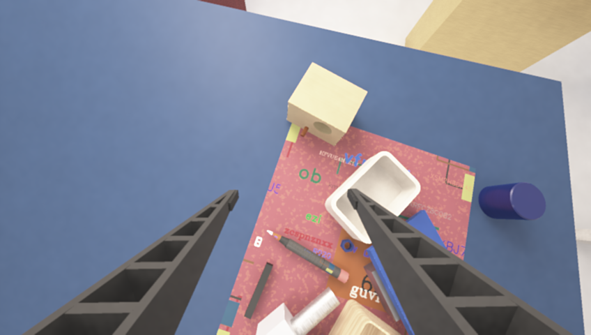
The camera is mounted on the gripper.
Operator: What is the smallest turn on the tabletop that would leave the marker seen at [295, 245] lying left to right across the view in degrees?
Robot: 30 deg
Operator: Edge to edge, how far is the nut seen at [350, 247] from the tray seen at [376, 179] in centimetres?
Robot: 0.6 cm
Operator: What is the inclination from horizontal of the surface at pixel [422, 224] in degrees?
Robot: 18 deg
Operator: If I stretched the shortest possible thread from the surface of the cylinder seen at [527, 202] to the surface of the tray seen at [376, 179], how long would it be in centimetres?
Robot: 12.3 cm
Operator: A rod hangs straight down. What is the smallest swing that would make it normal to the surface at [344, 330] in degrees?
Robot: 90 deg
